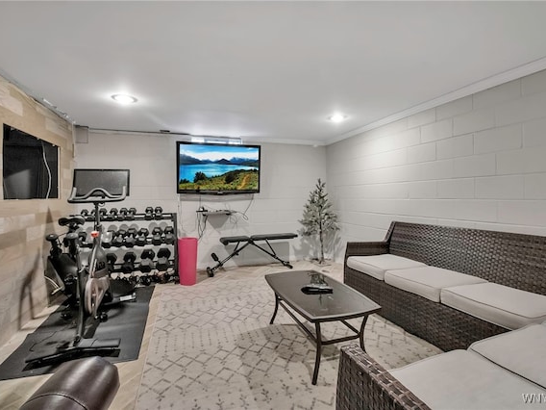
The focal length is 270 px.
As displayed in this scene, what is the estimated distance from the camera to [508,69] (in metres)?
2.41

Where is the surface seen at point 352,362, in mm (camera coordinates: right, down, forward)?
(333, 659, 1144)

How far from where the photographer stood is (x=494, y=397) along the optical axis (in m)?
1.00

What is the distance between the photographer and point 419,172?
3.41m

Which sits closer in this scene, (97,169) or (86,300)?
(86,300)

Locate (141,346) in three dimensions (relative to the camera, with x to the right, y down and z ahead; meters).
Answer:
(-1.11, 1.20, 2.30)

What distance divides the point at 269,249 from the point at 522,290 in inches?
143

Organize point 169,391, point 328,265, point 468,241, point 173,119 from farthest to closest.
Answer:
point 328,265
point 173,119
point 468,241
point 169,391

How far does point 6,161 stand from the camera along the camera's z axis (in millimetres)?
2405

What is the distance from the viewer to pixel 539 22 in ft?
5.84

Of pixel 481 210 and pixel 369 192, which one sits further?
pixel 369 192

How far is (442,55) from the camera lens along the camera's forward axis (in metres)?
2.17

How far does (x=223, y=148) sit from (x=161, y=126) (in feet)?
3.36

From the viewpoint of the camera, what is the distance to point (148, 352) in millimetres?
2202

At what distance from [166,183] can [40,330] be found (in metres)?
2.63

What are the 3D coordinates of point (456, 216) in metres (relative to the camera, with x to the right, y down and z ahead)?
(1.99, 0.12, 2.97)

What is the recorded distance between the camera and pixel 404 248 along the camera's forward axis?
3.34 meters

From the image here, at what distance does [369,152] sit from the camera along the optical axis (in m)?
4.30

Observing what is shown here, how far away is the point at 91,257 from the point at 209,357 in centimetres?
149

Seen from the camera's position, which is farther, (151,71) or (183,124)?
(183,124)

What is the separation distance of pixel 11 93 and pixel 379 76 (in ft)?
11.3

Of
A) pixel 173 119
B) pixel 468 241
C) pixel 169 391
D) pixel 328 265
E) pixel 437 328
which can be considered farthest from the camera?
pixel 328 265

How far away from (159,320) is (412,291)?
2463 millimetres
